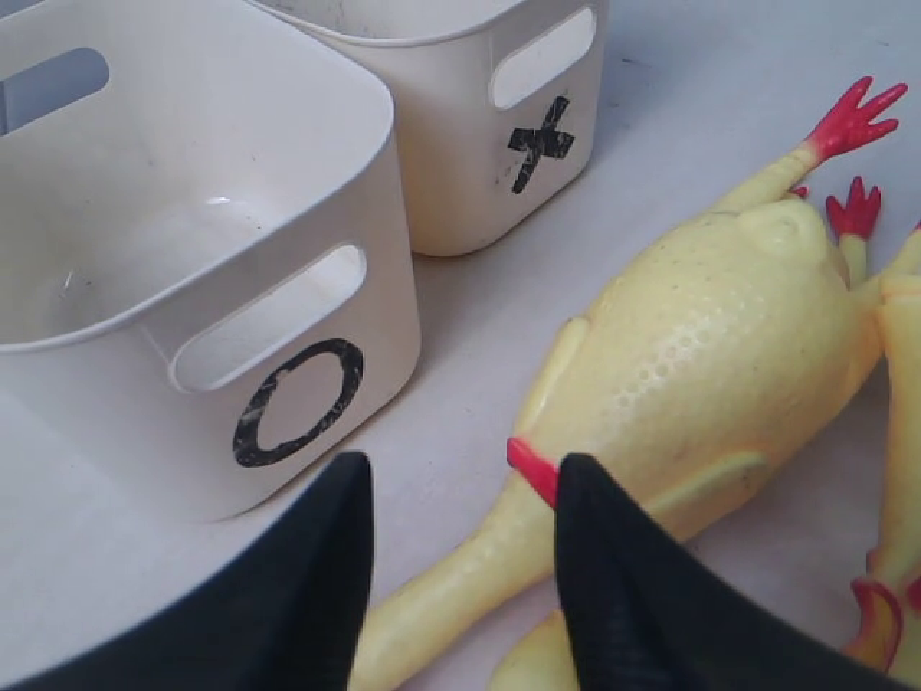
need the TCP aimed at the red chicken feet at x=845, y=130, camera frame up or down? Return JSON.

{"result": "up"}

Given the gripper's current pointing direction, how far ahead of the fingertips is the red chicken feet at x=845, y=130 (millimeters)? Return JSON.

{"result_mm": 206}

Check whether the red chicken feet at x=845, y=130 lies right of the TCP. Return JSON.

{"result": true}

